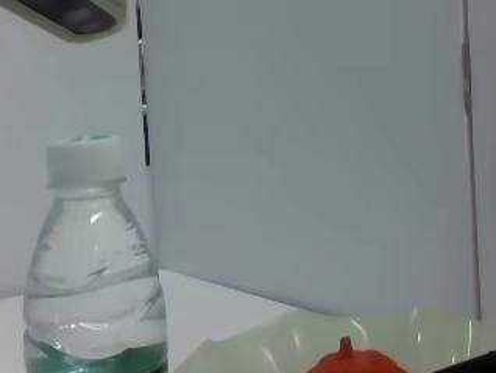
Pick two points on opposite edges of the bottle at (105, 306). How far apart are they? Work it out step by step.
Actual size ≈ 5.7 cm
Endpoints: (24, 309), (162, 304)
Size in pixels = sqrt((162 - 24)^2 + (309 - 304)^2) = 138 px
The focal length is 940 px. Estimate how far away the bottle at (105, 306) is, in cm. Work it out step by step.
Distance = focal length * actual size / size in pixels = 940 * 5.7 / 138 = 38.8 cm
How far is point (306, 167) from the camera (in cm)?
76.0
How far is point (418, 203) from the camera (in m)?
0.667
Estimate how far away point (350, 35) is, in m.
0.707
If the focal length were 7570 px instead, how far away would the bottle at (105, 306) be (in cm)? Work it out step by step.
Distance = focal length * actual size / size in pixels = 7570 * 5.7 / 138 = 312.7 cm
